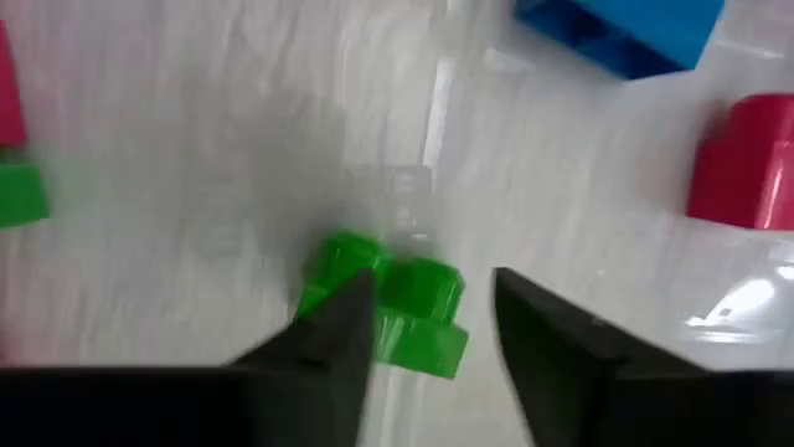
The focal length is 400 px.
**Give the distance from the end effector fingertips to the red block at [742, 181].
(a) 90 millimeters
(b) 160 millimeters**
b

**Can you tell me the distance from the gripper's fingers to the blue block at [643, 36]?
(a) 116 millimeters
(b) 67 millimeters**
a

**Do you need to move left to be aligned with the green block at [22, 198]?
(a) Yes
(b) No**
a

**In the wrist camera image, does the gripper need to move up or down to point straight at the green block at [22, 198]?
(a) down
(b) up**
b

**How far ahead of the fingertips, in the direction they point, is the green block at [22, 198]?
(a) 40 millimeters
(b) 10 millimeters
(c) 20 millimeters**
c

